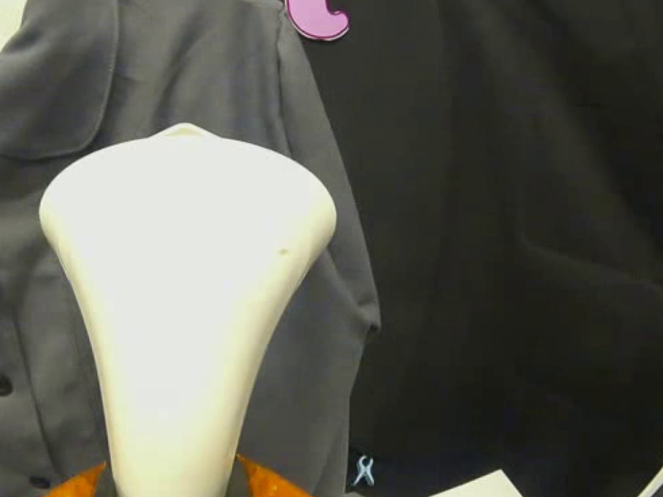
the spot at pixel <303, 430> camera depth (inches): 11.5
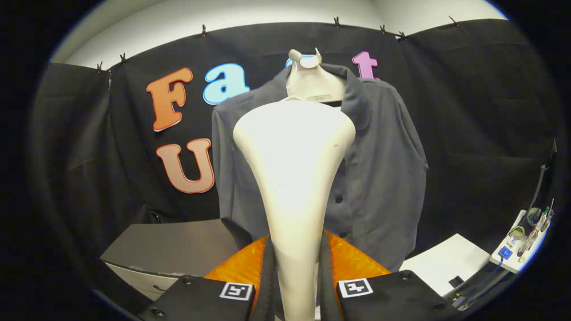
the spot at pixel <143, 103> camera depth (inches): 33.4
